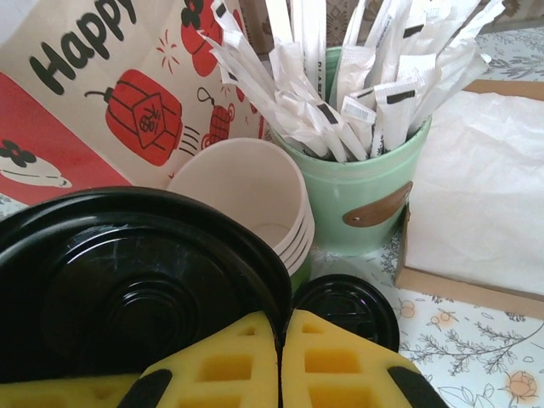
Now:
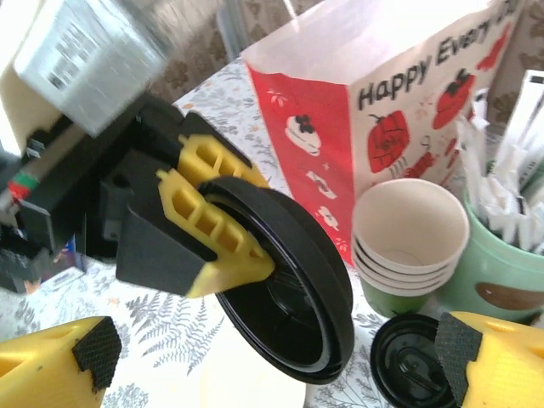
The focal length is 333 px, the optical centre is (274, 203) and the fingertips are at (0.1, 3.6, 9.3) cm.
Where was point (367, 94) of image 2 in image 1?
[52, 64]
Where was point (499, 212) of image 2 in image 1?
[311, 134]
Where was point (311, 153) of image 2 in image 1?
[62, 186]
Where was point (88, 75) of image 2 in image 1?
out of view
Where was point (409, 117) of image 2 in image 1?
[155, 74]
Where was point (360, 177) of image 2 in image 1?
[144, 178]
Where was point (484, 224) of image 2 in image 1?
[310, 155]
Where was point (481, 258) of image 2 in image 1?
[329, 190]
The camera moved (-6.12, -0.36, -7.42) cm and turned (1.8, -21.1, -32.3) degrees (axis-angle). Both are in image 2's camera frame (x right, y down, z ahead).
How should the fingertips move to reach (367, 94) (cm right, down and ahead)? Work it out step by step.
Same point in image 1: (52, 64)
Lens distortion: small
With the camera's turn undone = (52, 64) rotated by (-1.8, 21.1, 32.3) degrees = (283, 37)
Disparity in x = 283 - 367 = -84 px
Pixels from centre = 283 - 274 = 9 px
Depth = (focal length * move right - pixels from centre * move ahead) / disparity = (333 * (-6.12) - 9 * (-7.42)) / (-84) = (-2037.96 - (-66.78)) / (-84) = -1971.18 / (-84) = 23.5 cm
Right of the camera = (x - centre x) * depth / focal length = (367 - 274) * 23.5 / 333 = 6.6 cm
Down from the camera = (y - centre y) * depth / focal length = (94 - 203) * 23.5 / 333 = -7.7 cm
Offset = (right, down, depth) - fingertips = (6.6, -7.7, 23.5) - (0.1, 3.6, 9.3) = (6.5, -11.3, 14.2) cm
Between the fingers? no
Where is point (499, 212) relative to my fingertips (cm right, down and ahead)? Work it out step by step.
Same point in image 1: (311, 134)
Lens distortion: small, but there's too little parallax to triangulate reliably
Depth by eye: about 19.9 cm
Right of the camera: about 13.6 cm
Down from the camera: about 0.5 cm
Offset = (right, down, depth) - fingertips = (13.6, 0.5, 19.9) - (0.1, 3.6, 9.3) = (13.5, -3.1, 10.6) cm
Between the fingers? no
